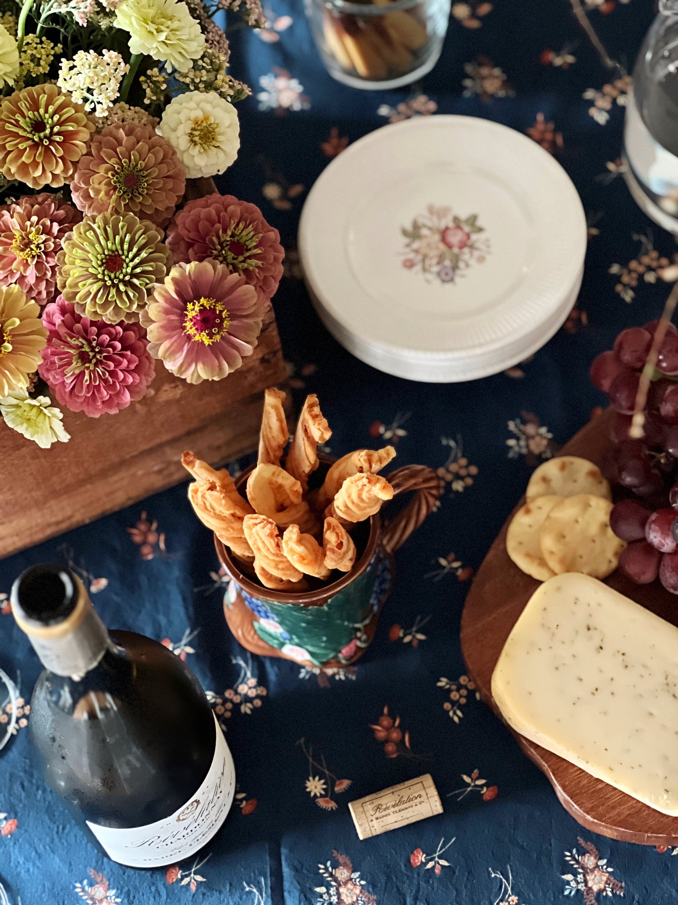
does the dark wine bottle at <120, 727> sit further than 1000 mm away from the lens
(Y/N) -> N
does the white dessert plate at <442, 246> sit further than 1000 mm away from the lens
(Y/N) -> N
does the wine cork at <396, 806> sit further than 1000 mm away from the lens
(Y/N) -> N
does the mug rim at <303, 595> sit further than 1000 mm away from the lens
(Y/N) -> N
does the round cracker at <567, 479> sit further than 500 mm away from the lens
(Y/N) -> Y
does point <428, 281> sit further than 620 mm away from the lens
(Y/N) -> Y
